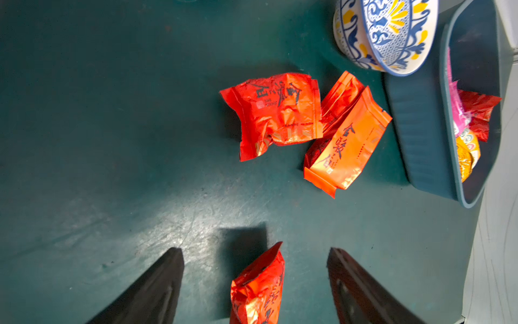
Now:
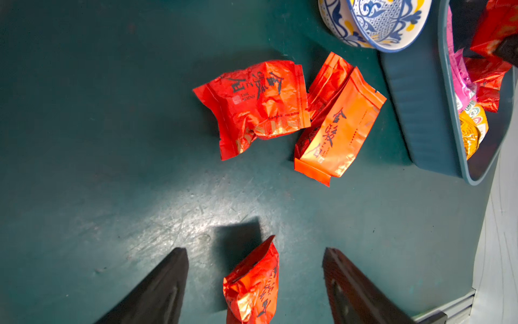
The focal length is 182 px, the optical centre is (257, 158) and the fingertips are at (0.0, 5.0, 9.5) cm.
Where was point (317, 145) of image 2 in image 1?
[327, 156]
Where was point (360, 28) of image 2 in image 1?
[374, 51]
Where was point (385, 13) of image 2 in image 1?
[392, 42]
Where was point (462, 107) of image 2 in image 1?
[458, 132]
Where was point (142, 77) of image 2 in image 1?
[171, 76]
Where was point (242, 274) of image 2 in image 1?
[250, 278]
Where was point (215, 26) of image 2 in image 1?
[242, 37]
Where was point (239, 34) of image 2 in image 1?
[263, 46]
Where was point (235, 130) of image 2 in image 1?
[255, 133]
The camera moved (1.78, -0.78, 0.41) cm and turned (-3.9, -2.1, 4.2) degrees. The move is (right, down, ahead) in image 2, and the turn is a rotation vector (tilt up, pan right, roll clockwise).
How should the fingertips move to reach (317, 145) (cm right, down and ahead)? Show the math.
Same point in image 1: (327, 156)
Lens distortion: small
With the camera's turn undone = (327, 156) rotated by (3.9, 2.1, -4.2) degrees = (334, 138)
Parallax in x = 334 − 317 = 17 px
Pixels from centre = 334 − 257 = 77 px
Depth = (focal length × move right − pixels from centre × move ahead) ÷ parallax = (182 × 1.78 − 77 × 0.41) ÷ 17 = (323.96 − 31.57) ÷ 17 = 292.39 ÷ 17 = 17.2 cm
Right of the camera = (x − centre x) × depth ÷ focal length = (317 − 257) × 17.2 ÷ 182 = 5.7 cm
Down from the camera = (y − centre y) × depth ÷ focal length = (145 − 158) × 17.2 ÷ 182 = -1.2 cm
Offset = (right, down, depth) − fingertips = (5.7, -1.2, 17.2) − (0.0, 5.0, 9.5) = (5.7, -6.2, 7.7) cm
Between the fingers? no
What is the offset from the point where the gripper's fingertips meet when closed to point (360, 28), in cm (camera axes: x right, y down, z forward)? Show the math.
Same point in image 1: (374, 51)
Lens distortion: small
With the camera's turn undone = (374, 51) rotated by (3.9, 2.1, -4.2) degrees = (380, 21)
Parallax in x = 380 − 360 = 20 px
Pixels from centre = 380 − 257 = 123 px
Depth = (focal length × move right − pixels from centre × move ahead) ÷ parallax = (182 × 1.78 − 123 × 0.41) ÷ 20 = (323.96 − 50.43) ÷ 20 = 273.53 ÷ 20 = 13.7 cm
Right of the camera ≈ 7.8 cm
Down from the camera ≈ -9.2 cm
Offset = (right, down, depth) − fingertips = (7.8, -9.2, 13.7) − (0.0, 5.0, 9.5) = (7.8, -14.2, 4.2) cm
Between the fingers? no
